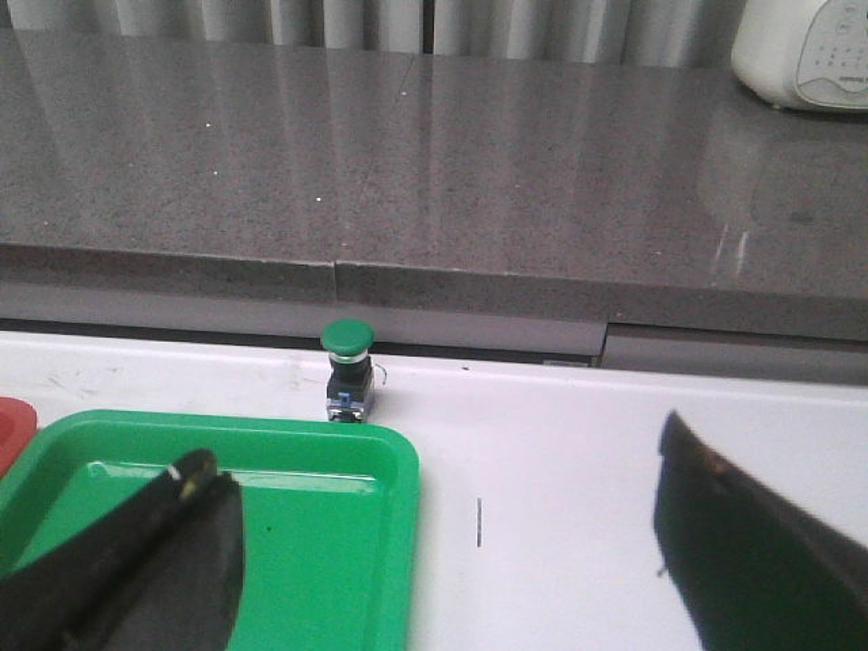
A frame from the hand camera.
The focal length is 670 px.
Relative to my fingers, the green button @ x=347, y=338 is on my left.
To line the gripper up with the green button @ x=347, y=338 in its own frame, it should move 6.5 centimeters to the left and 11.7 centimeters down.
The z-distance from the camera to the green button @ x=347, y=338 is 48.2 centimeters.
